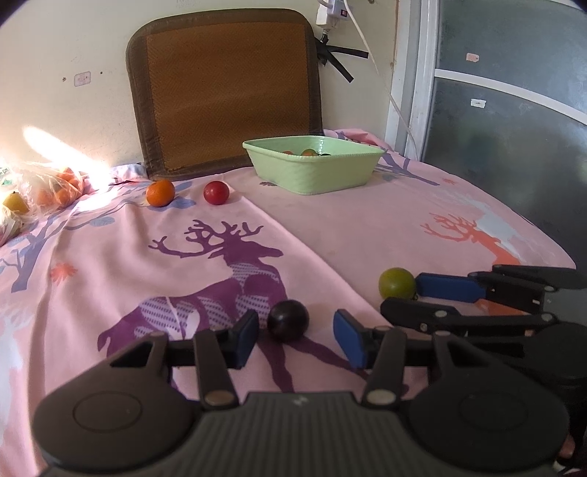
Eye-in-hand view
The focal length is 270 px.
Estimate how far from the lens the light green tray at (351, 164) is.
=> around 13.4 inches
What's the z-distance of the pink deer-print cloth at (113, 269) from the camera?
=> around 7.5 inches
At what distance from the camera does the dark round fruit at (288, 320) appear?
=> around 5.9 inches
